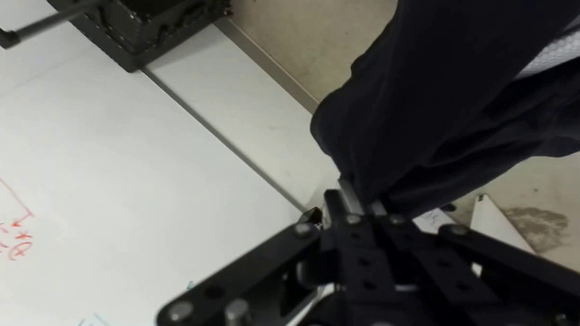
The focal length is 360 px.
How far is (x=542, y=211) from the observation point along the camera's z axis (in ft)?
4.225

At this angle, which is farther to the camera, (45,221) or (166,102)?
(166,102)

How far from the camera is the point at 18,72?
1.179 metres

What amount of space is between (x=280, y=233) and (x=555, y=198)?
144.2cm

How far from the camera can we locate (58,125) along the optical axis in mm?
1170

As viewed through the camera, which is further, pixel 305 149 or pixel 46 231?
pixel 305 149

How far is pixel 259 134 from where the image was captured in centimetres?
149.7

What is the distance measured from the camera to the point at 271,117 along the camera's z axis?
156.4 centimetres

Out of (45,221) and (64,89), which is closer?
(45,221)

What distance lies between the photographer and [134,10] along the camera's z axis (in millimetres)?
1139

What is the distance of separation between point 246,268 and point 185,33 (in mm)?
1539

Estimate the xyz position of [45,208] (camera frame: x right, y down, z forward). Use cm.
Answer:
(-73.4, 13.5, 106.4)

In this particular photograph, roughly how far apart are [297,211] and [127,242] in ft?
2.037

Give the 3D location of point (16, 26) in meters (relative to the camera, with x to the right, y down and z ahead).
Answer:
(-0.949, -0.475, 1.234)

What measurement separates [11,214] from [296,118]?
1.087 meters

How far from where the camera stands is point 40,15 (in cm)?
128.8

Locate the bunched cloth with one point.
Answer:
(433,99)

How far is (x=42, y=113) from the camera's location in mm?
1161
